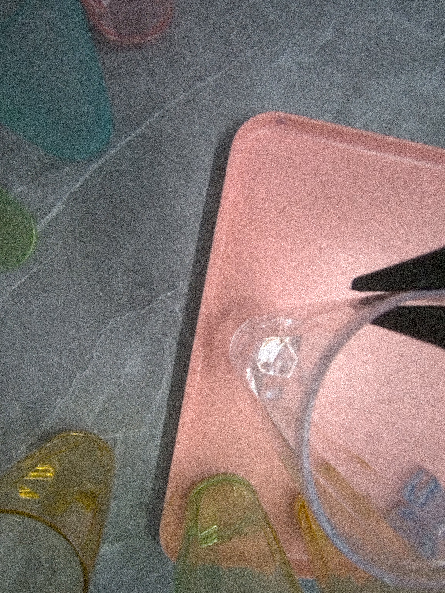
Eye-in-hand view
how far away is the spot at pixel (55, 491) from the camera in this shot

145 millimetres.

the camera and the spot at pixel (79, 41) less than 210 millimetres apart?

Yes.

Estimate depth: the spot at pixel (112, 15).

203 millimetres.

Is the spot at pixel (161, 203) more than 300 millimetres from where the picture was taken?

No.

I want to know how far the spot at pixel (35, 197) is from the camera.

207 millimetres.

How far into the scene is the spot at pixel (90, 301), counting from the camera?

213 millimetres.

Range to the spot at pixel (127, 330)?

216 millimetres.

